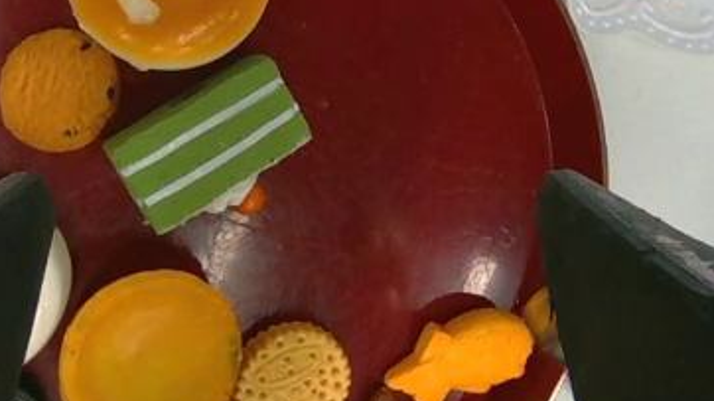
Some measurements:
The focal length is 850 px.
For someone facing the lens head-on, which arm, left or right, would have to reach across their body to touch the orange fish-shaped sweet near [466, 356]?
1: right
2: left
Answer:
1
To put the orange fish-shaped sweet near [466, 356] dead centre, is aiming the camera a bit more to the right the correct fix?
1: no
2: yes
Answer:
2
